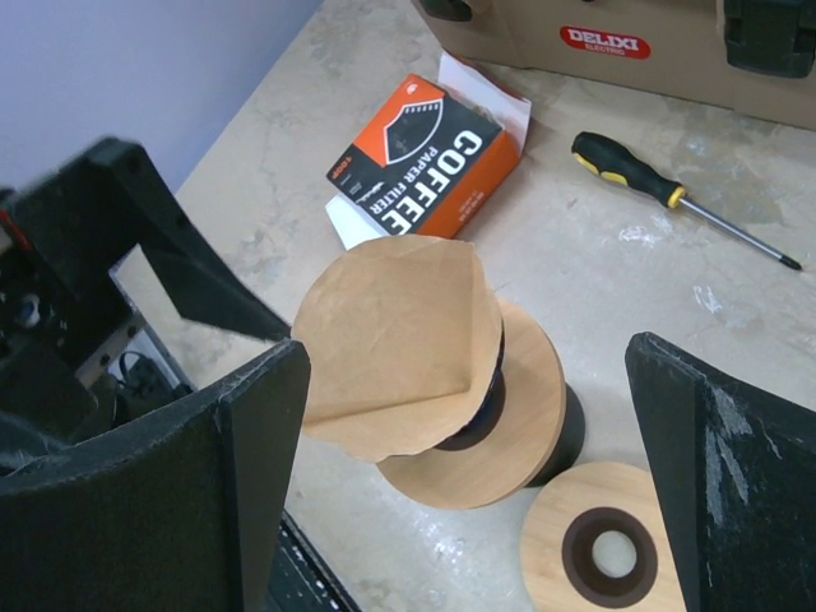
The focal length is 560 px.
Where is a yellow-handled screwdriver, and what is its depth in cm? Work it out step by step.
Pixel: (610, 160)
Edges: (574, 139), (801, 269)
Span in pixels = sqrt((801 - 574)^2 + (269 - 139)^2) = 262 px
Real span ≈ 19.8 cm
Distance from the camera = focal length * real span / span in pixels = 560 * 19.8 / 262 = 42.3 cm
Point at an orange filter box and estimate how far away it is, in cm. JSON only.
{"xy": [432, 153], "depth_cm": 48.8}
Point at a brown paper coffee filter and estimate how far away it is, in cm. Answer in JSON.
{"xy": [399, 321], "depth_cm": 25.7}
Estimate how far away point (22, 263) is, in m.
0.226
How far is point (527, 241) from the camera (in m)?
0.483
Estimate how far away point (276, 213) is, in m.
0.622
